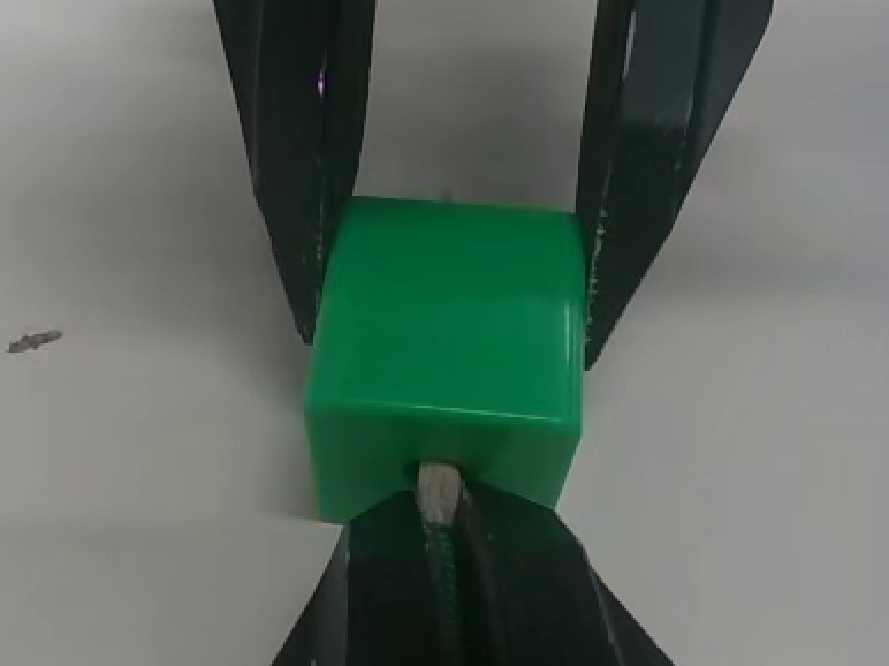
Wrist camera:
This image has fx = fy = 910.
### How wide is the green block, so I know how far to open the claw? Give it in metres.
Approximately 0.028 m.

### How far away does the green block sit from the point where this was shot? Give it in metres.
Estimated at 0.096 m.

